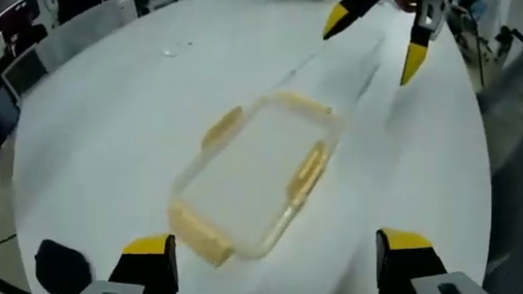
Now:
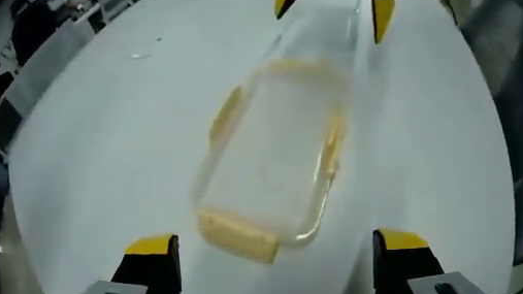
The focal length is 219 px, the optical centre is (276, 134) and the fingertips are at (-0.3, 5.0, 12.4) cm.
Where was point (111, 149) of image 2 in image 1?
[117, 129]
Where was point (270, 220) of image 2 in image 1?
[232, 229]
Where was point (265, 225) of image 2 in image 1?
[225, 231]
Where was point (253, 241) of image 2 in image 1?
[209, 242]
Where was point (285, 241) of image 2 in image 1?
[239, 251]
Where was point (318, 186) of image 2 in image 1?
[281, 212]
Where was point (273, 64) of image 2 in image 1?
[281, 94]
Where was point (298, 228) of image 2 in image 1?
[254, 243]
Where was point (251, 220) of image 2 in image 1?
[214, 224]
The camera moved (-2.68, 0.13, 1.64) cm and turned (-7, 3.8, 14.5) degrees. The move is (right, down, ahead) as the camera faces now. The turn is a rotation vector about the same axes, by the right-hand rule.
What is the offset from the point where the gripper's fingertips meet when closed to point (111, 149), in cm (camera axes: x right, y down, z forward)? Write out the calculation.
Same point in image 1: (117, 129)
Lens distortion: too large to triangulate
Estimated depth ≈ 22.0 cm
Right of the camera ≈ -20.9 cm
Down from the camera ≈ 1.9 cm
Offset = (right, down, depth) − fingertips = (-20.9, 1.9, 22.0) − (-0.3, 5.0, 12.4) = (-20.6, -3.1, 9.6) cm
Is that point where the fingertips would close? no
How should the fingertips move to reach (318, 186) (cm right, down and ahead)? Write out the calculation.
Same point in image 1: (281, 212)
Lens distortion: small
Without the rotation = (281, 212) rotated by (7, -3.8, -14.5) degrees = (282, 181)
Disparity in x = 282 − 318 = -36 px
Pixels from centre = 282 − 276 = 6 px
Depth = (focal length × move right − pixels from centre × move ahead) / disparity = (219 × (-2.68) − 6 × 1.64) / (-36) = (-586.92 − 9.84) / (-36) = -596.76 / (-36) = 16.6 cm
Right of the camera ≈ 3.3 cm
Down from the camera ≈ 4.1 cm
Offset = (right, down, depth) − fingertips = (3.3, 4.1, 16.6) − (-0.3, 5.0, 12.4) = (3.6, -0.9, 4.2) cm
Is that point where the fingertips would close? no
